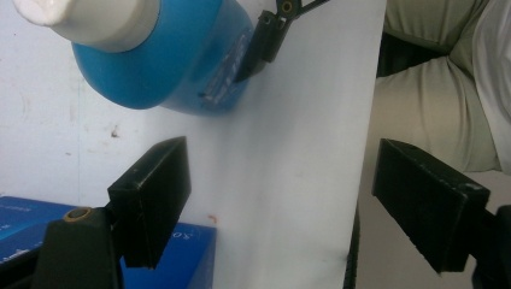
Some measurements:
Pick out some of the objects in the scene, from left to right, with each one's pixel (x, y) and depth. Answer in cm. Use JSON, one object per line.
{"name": "blue box", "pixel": [186, 261], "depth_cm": 21.4}
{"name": "blue bottle", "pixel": [189, 60], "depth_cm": 10.6}

